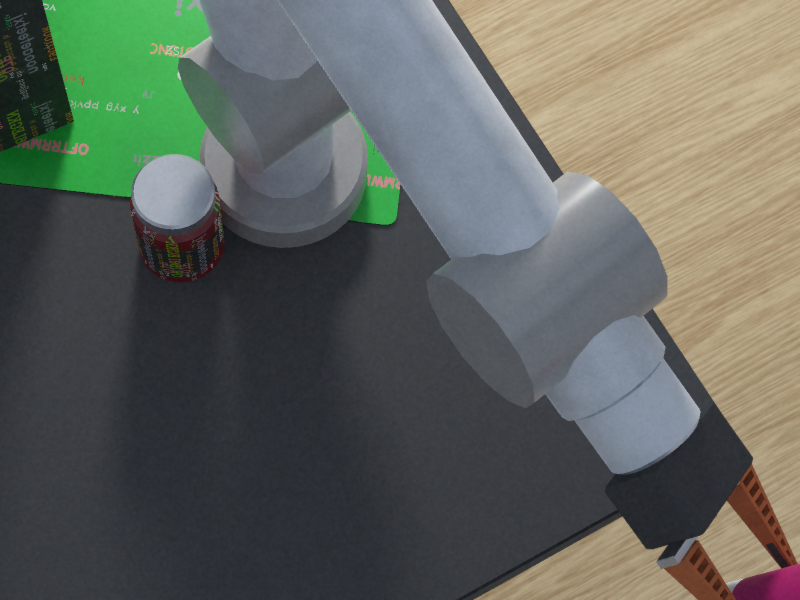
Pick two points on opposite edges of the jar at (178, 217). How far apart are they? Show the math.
Actual span ~ 6.3 cm
Opposite edges: (134, 227), (220, 208)
Span in pixels = sqrt((220 - 134)**2 + (227 - 208)**2) = 88 px
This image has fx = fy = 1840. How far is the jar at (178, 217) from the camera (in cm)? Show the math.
Distance from the camera = focal length * actual span / span in pixels = 1840 * 6.3 / 88 = 131.7 cm
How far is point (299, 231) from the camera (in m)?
1.376
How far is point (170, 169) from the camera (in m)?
1.317
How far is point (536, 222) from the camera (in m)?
1.054
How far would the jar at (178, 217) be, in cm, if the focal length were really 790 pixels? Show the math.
Distance from the camera = focal length * actual span / span in pixels = 790 * 6.3 / 88 = 56.6 cm
